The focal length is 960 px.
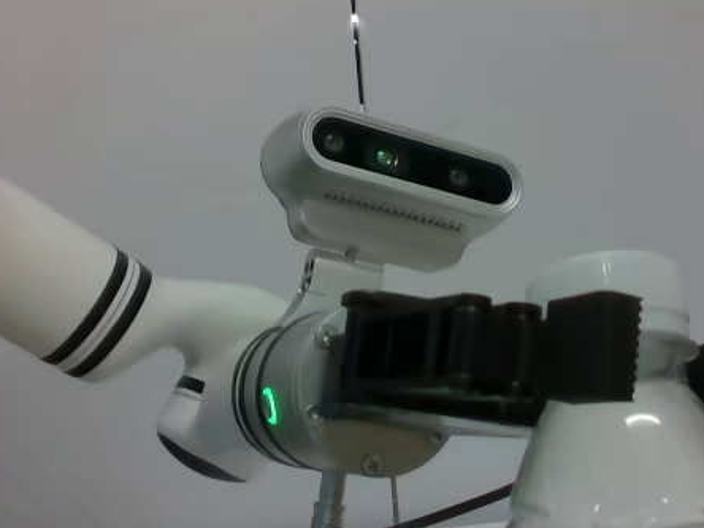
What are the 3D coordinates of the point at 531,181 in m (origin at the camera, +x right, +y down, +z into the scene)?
(0.145, -0.067, 0.767)

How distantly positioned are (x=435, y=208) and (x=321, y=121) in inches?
2.04

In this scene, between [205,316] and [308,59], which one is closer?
[205,316]

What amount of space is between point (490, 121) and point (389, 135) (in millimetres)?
444

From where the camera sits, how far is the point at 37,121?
74.5 centimetres

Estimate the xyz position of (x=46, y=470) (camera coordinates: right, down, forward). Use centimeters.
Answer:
(-23.7, 16.1, 77.0)

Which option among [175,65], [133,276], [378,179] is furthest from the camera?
[175,65]

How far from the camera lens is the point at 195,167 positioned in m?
0.753

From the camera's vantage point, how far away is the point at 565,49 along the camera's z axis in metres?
0.760

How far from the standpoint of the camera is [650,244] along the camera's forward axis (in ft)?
2.535

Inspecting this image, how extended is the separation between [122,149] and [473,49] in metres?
0.281

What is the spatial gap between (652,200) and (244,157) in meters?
0.329

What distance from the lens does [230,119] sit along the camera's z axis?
29.61 inches

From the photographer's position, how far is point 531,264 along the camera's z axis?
77.2 cm

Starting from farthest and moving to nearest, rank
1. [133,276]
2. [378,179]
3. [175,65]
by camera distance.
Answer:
[175,65], [133,276], [378,179]

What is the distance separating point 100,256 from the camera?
44.8 cm

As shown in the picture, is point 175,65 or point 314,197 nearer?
point 314,197

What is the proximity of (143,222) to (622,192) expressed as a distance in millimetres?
380

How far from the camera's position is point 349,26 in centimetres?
75.1

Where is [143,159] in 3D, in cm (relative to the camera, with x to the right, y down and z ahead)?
(-15.8, -8.0, 75.1)

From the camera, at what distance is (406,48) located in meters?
0.755

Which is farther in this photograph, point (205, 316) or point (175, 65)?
point (175, 65)

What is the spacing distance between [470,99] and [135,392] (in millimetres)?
350
